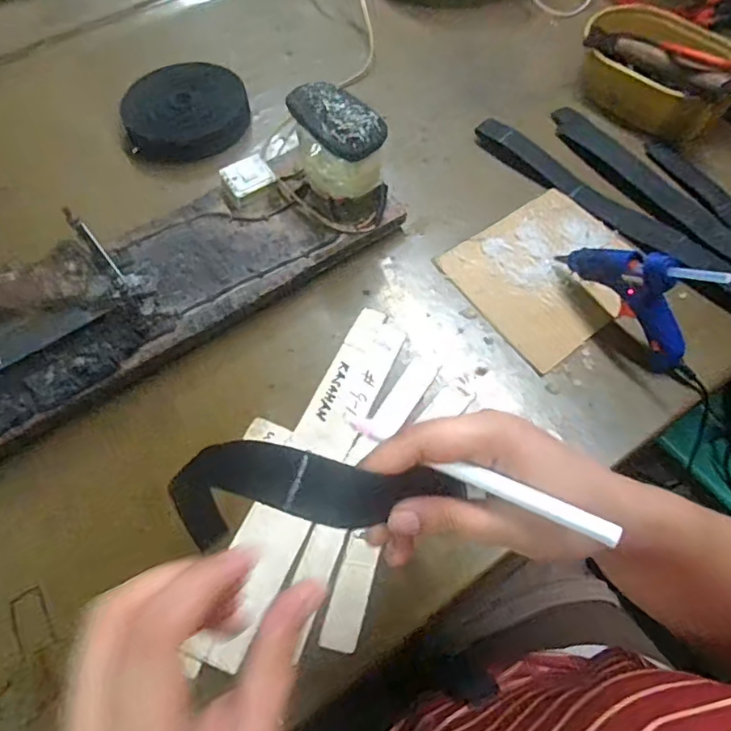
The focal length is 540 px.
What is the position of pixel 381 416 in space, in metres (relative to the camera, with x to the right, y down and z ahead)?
(0.015, 0.044, 0.475)

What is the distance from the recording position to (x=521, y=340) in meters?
0.509

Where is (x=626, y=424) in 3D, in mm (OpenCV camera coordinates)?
(228, 51, 468)

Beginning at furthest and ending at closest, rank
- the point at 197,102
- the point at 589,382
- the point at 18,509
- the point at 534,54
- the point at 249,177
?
the point at 534,54 > the point at 197,102 > the point at 249,177 > the point at 589,382 > the point at 18,509

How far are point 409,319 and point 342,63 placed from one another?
15.59 inches

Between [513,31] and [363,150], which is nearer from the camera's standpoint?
[363,150]

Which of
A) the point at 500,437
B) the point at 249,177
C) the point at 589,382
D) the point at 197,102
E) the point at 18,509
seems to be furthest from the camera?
the point at 197,102

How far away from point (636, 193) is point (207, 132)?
49.6 centimetres

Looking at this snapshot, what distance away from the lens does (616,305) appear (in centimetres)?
51.0

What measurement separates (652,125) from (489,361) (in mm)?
365

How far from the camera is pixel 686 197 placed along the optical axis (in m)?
0.578

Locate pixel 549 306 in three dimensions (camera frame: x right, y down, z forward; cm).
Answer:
(18.0, -5.8, 52.3)

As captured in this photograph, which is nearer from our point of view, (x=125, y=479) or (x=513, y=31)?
(x=125, y=479)

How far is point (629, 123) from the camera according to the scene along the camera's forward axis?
0.629m

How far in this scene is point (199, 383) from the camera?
19.30 inches

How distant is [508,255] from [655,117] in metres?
0.253

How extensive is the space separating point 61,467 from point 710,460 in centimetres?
76.1

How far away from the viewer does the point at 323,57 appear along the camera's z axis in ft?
2.335

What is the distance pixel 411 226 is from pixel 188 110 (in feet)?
0.981

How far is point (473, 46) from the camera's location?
0.741 meters

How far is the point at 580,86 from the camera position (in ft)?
2.132

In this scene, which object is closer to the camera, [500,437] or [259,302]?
[500,437]

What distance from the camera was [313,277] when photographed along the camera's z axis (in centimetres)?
52.4
